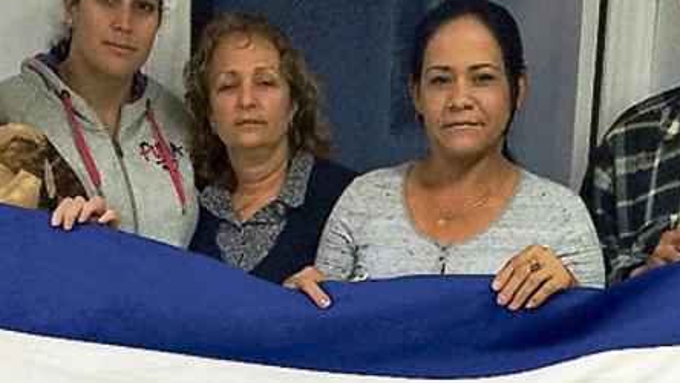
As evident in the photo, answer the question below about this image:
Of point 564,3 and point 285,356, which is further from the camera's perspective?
point 564,3

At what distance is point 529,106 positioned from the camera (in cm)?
309

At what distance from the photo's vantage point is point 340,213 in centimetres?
186

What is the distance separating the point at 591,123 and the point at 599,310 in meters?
1.21

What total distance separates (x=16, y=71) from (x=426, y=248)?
1230mm

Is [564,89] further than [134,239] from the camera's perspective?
Yes

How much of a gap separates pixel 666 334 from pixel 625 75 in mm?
1203

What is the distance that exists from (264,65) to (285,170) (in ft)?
0.63

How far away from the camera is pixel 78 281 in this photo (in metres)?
1.61

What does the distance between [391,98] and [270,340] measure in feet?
6.28

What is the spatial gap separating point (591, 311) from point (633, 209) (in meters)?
0.33

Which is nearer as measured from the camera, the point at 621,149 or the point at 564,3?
the point at 621,149

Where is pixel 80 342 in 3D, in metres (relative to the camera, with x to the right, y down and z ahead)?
(-0.37, 0.21, 1.60)

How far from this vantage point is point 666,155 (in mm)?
1880

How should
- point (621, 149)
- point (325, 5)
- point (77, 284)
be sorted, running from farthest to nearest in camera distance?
point (325, 5)
point (621, 149)
point (77, 284)

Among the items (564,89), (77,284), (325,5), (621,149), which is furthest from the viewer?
(325,5)

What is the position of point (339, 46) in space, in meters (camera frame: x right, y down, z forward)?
(0.00, -0.42, 3.38)

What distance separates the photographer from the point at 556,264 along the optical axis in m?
1.63

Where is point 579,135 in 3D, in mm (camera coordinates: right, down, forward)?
(565, -130, 2764)

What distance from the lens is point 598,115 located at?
2751mm

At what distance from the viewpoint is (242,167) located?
2058 millimetres

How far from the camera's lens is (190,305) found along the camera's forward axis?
1610 mm

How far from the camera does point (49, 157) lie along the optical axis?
6.00 feet
